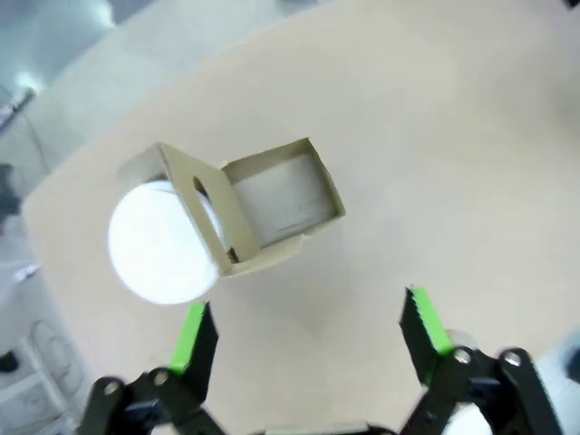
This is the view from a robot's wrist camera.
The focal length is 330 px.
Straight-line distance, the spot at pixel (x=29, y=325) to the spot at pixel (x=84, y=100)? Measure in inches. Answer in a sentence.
The spot at pixel (x=84, y=100) lies at a distance from the spot at pixel (x=29, y=325) of about 50.7 inches.

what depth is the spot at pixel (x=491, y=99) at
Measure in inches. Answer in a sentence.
The depth of the spot at pixel (x=491, y=99) is 14.5 inches.

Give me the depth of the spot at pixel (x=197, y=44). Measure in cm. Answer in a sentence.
The camera sees the spot at pixel (x=197, y=44) at a depth of 135.0 centimetres.

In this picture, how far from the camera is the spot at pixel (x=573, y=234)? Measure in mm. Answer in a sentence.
The spot at pixel (x=573, y=234) lies at roughly 354 millimetres from the camera.

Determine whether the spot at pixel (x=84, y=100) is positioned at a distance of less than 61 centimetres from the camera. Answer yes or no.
No.

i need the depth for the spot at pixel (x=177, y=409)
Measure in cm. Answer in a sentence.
The estimated depth of the spot at pixel (x=177, y=409) from the camera is 7.8 centimetres.

